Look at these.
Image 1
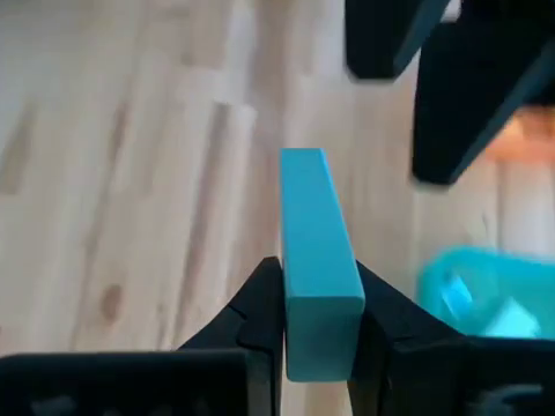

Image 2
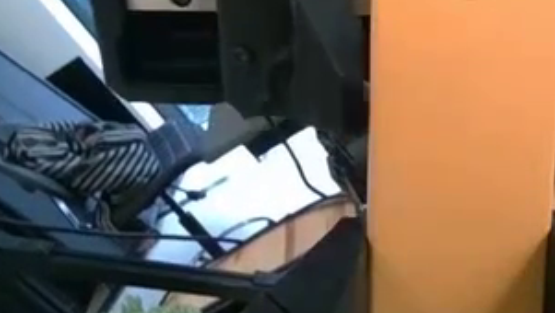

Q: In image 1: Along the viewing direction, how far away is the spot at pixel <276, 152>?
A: 40.2 centimeters.
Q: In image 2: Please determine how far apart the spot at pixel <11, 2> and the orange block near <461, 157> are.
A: 376.9 centimeters.
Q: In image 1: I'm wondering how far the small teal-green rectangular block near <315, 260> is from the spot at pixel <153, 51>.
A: 41.8 centimeters.
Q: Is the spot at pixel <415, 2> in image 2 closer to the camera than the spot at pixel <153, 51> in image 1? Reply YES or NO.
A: YES.
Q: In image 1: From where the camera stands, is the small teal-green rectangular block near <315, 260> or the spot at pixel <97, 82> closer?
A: The small teal-green rectangular block near <315, 260>.
